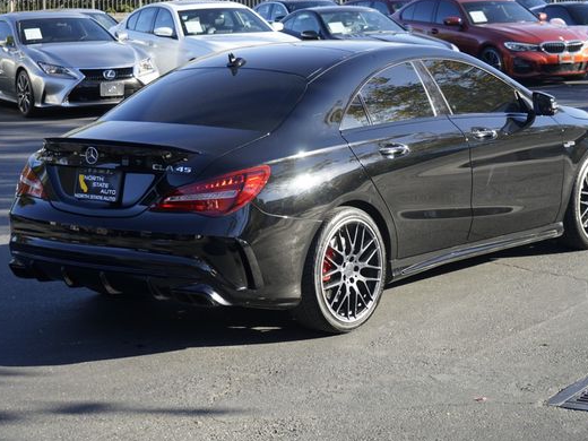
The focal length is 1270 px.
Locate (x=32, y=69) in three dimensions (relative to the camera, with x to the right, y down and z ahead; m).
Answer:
(-3.86, -2.22, 18.74)

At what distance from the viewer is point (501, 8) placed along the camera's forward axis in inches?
939

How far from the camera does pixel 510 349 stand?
6644mm

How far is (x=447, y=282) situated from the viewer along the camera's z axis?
8.23 m

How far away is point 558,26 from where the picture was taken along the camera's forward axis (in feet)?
75.5

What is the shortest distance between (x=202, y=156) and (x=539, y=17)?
18.3m

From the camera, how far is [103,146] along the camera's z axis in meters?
6.93

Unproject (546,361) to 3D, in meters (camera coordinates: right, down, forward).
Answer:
(1.29, 0.72, 6.44)

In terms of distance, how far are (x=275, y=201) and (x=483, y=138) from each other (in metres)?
1.94

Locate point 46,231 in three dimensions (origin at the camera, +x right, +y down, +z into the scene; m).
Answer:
(-1.36, 0.06, 7.02)

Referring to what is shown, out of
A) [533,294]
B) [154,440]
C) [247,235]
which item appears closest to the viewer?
[154,440]

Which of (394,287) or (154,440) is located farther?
(394,287)

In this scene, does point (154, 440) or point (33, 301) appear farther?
point (33, 301)

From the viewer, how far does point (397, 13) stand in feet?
85.1

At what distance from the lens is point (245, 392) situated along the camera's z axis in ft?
19.8

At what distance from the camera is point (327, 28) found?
74.2 ft

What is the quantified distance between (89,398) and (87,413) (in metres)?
0.21

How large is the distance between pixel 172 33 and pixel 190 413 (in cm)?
1579

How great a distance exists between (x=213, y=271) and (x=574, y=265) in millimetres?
3084

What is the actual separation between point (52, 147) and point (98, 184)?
489 millimetres

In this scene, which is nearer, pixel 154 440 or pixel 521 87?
pixel 154 440

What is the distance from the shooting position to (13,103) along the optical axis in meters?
21.1

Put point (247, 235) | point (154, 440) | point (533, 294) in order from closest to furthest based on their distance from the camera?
point (154, 440) → point (247, 235) → point (533, 294)
